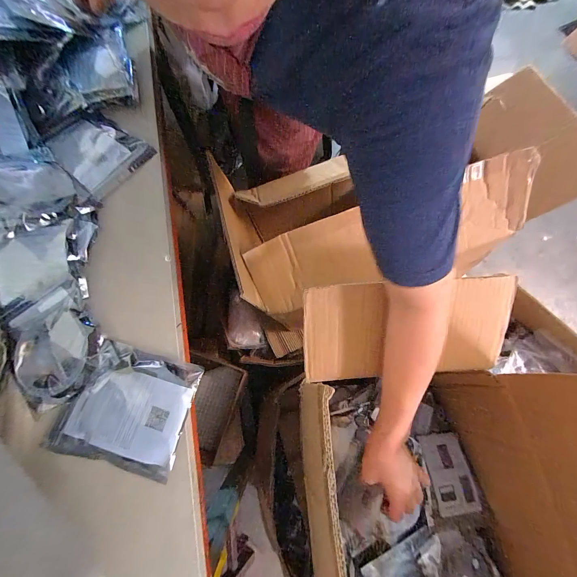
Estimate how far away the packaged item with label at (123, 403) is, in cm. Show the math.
Endpoints: (55, 422), (175, 461)
Physical span ≈ 14.8 cm
Span in pixels = √((175 - 55)² + (461 - 422)²) = 126 px
Focal length ≈ 270 px
Depth = focal length × physical span / span in pixels = 270 × 14.8 / 126 = 31.7 cm
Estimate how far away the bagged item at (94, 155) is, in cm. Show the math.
Endpoints: (92, 200), (153, 147)
Physical span ≈ 12.7 cm
Span in pixels = √((153 - 92)² + (200 - 147)²) = 81 px
Depth = focal length × physical span / span in pixels = 270 × 12.7 / 81 = 42.3 cm
